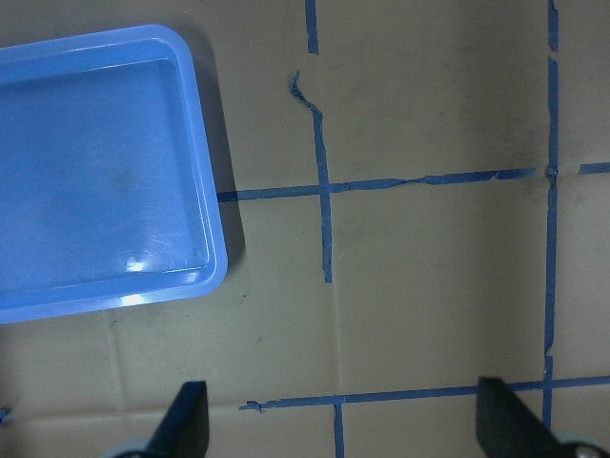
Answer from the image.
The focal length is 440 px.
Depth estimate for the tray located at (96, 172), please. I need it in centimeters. 46.3 cm.
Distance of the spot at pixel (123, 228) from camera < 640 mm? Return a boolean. True
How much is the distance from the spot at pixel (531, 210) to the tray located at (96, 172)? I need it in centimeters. 45.7 cm.
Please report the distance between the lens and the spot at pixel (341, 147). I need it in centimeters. 45.6 cm.
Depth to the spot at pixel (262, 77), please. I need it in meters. 0.445 m.
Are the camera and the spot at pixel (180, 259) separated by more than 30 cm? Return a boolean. True
